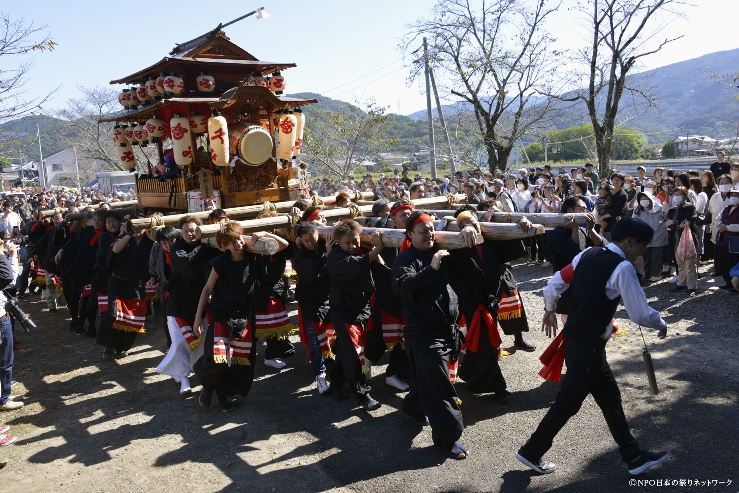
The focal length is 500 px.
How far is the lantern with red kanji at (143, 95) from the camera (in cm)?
821.9
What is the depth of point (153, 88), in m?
7.93
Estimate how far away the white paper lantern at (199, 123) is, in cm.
787.5
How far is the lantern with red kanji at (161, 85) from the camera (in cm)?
769.9
